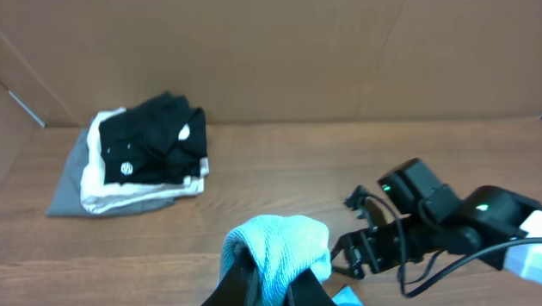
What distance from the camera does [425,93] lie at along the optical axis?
0.801 m

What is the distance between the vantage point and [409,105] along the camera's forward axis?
0.836 metres

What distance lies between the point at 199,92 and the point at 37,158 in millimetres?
457

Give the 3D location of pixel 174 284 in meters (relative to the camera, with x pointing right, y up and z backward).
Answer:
(-0.195, -0.266, -0.561)

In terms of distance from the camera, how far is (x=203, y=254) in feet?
1.969

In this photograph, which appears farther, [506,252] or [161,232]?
[161,232]

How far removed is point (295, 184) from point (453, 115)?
58.9 centimetres

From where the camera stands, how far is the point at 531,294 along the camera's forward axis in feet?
1.918

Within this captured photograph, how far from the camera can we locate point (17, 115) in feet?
2.390

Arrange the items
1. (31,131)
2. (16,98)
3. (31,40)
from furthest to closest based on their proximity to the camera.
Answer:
(31,131) → (16,98) → (31,40)

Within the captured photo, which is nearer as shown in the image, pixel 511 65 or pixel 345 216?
pixel 345 216

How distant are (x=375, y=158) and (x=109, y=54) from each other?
0.713m

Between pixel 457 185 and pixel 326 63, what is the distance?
1.576 feet

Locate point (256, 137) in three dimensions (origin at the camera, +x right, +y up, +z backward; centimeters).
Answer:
(-4.1, 4.5, -80.8)

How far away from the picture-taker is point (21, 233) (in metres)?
0.607

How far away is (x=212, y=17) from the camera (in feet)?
1.866

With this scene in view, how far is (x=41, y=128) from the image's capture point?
78.5cm

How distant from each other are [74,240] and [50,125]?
38.3 centimetres

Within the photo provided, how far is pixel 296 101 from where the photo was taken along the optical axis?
782 millimetres

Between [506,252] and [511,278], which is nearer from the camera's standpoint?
[506,252]

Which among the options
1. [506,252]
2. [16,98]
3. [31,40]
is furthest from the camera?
[16,98]

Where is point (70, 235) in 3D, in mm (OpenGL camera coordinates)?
(-439, -181, -608)

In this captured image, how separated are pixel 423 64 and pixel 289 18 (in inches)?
15.05
